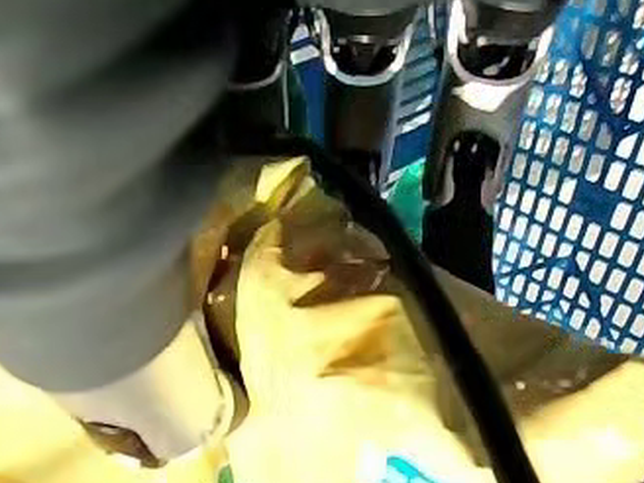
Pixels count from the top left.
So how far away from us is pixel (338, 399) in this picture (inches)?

4

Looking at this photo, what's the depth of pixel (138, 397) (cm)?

9

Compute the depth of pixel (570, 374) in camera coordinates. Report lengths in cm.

9

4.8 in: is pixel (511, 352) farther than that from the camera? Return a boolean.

false

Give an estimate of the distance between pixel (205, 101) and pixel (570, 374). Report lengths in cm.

6

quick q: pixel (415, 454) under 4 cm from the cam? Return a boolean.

false

